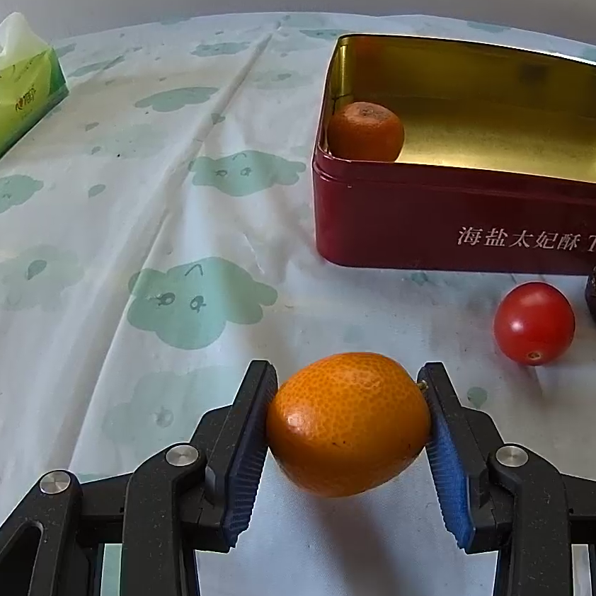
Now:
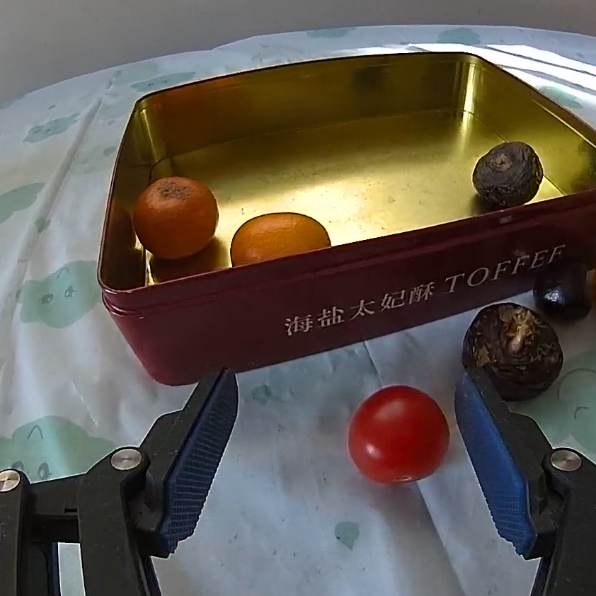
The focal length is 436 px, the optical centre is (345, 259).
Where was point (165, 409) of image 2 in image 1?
[333, 272]
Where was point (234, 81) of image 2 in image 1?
[421, 43]
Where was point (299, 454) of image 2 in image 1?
[446, 327]
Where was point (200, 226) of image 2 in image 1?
[389, 147]
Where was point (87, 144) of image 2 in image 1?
[260, 67]
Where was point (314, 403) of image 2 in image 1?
[463, 293]
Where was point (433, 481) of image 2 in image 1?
[549, 373]
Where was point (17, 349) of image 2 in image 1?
[186, 205]
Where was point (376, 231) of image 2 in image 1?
hidden
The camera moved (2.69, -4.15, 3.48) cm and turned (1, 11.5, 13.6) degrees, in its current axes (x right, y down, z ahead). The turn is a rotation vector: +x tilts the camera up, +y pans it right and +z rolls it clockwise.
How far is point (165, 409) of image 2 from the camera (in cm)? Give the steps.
In image 1: (333, 272)
Lens distortion: too large to triangulate
Depth ≈ 14.5 cm
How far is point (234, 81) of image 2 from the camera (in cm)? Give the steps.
In image 1: (421, 43)
Lens distortion: too large to triangulate
Depth ≈ 25.3 cm
